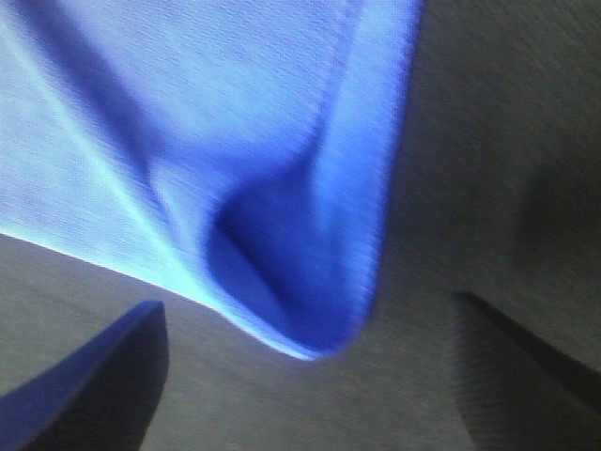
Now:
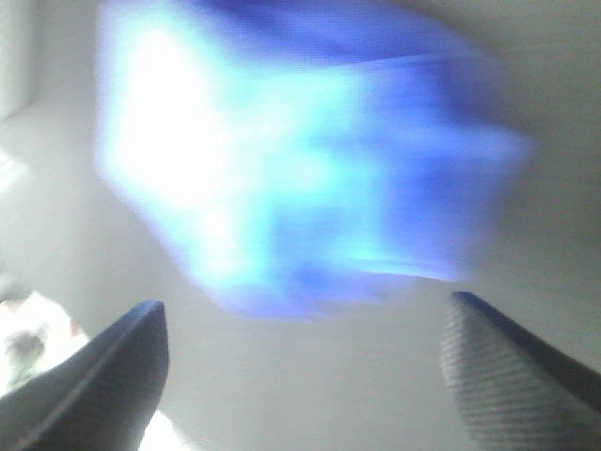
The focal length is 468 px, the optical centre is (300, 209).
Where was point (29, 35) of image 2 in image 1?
out of view
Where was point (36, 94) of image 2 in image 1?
out of view
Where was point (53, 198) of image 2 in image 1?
out of view
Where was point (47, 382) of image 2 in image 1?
on the gripper
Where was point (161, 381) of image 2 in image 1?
on the gripper
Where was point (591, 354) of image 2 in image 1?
[301, 421]
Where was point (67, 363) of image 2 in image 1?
on the gripper
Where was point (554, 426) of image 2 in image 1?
on the gripper
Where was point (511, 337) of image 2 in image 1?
on the gripper
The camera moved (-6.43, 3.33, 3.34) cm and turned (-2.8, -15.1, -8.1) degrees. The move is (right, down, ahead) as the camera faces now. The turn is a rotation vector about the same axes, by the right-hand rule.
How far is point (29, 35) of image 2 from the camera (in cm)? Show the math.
In image 1: out of view, so can't triangulate
Depth: about 45.8 cm
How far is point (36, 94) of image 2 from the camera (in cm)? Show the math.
In image 1: out of view, so can't triangulate
Depth: about 47.9 cm
